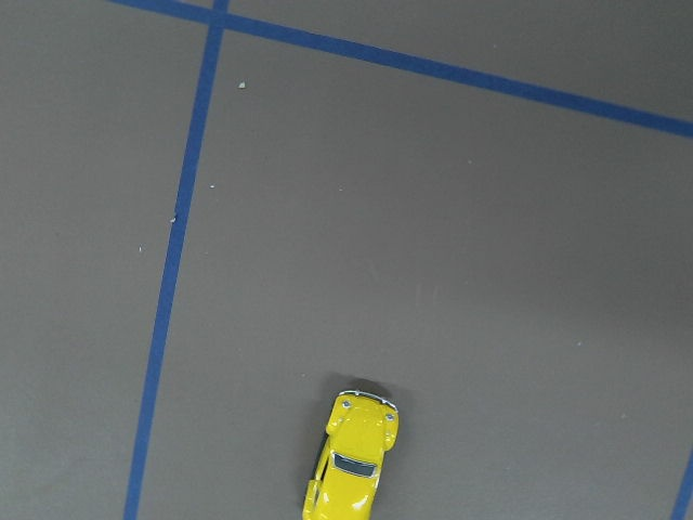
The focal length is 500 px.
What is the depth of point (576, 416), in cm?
36.4
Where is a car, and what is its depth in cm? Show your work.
Location: (362, 428)
Edges: (320, 450), (380, 470)
Size in pixels = √((380 - 320)² + (470 - 450)²) = 63 px
True size ≈ 4.4 cm
Depth = focal length × true size / size in pixels = 500 × 4.4 / 63 = 34.9 cm
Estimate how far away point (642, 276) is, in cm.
34.9
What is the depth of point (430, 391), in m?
0.364
